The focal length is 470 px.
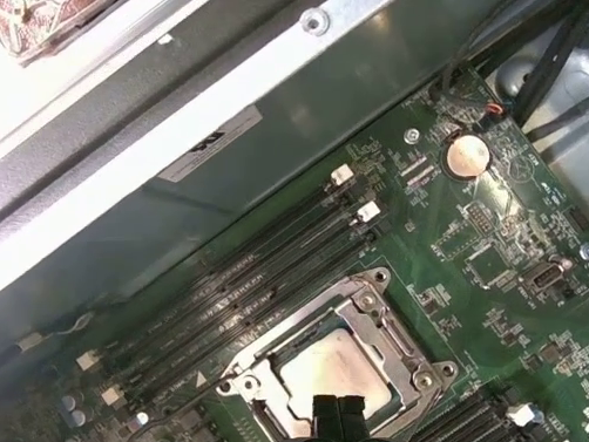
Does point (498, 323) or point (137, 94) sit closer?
point (137, 94)

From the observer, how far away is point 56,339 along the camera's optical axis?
212 mm

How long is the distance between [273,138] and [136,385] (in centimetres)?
14.7

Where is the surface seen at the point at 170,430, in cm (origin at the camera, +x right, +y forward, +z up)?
(-6.2, 23.0, -10.5)

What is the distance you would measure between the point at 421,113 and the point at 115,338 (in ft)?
0.615

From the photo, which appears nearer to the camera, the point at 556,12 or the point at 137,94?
the point at 137,94

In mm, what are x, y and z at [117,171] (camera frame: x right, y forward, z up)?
(-31, 82, 9)

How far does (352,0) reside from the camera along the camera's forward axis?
0.080 metres

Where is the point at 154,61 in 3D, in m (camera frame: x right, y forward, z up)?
(-0.024, 0.081, 0.027)

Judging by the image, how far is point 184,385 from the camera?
23.0cm

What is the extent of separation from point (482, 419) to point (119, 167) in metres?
0.206

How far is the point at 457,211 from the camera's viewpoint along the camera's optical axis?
0.222 metres

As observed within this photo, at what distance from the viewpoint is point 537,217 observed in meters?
0.219

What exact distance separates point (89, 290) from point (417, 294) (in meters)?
0.145

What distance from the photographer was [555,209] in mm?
219

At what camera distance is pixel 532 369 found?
0.216 m

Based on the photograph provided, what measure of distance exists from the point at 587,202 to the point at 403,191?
9.6 centimetres

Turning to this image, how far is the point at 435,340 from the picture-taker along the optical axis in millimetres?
221

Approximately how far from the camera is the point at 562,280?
0.216 m

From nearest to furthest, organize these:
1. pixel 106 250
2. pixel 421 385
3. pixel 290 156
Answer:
pixel 106 250 < pixel 290 156 < pixel 421 385

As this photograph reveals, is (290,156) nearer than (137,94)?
No

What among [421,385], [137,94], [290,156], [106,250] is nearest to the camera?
[137,94]

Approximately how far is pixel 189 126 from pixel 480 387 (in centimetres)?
19.9
